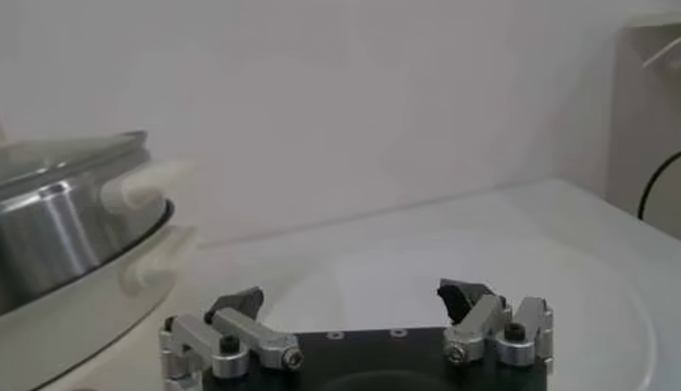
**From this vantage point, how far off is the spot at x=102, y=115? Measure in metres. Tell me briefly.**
Its depth is about 0.634 metres.

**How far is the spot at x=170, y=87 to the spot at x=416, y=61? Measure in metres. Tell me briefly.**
About 0.357 metres.

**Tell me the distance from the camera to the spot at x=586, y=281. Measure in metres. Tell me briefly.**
Its depth is about 0.392 metres.

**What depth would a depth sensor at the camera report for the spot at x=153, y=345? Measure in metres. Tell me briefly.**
The camera is 0.347 metres from the spot at x=153, y=345.

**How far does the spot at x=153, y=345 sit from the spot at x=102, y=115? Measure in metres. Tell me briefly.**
Just about 0.427 metres.

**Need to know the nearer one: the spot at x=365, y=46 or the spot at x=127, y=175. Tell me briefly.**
Looks like the spot at x=127, y=175.

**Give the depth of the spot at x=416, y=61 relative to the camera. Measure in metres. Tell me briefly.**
Estimated at 0.617 metres.

